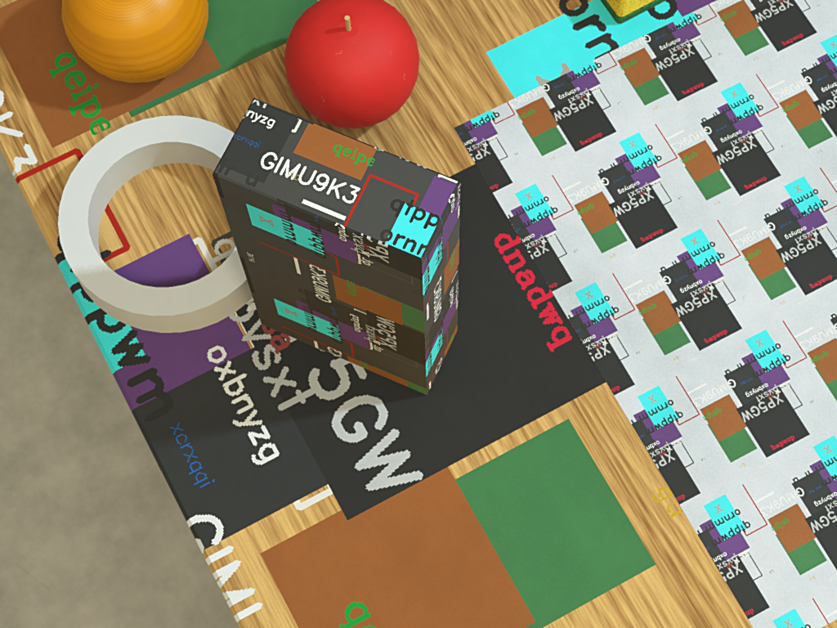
Query: From where this photo was taken, how far away is the point at (291, 427)?
Result: Looks like 74.0 centimetres.
Query: Range to the box at (344, 243)?
Result: 60.2 centimetres.
Query: What is the distance between the camera and the point at (762, 181)?
Result: Looks like 77.9 centimetres.
Query: Work out how far the point at (209, 322) is from the camera's viewpoint.
Result: About 75.5 centimetres.
Query: How far away does the point at (472, 203) sit from the point where this was shot?
Result: Depth: 77.7 centimetres.
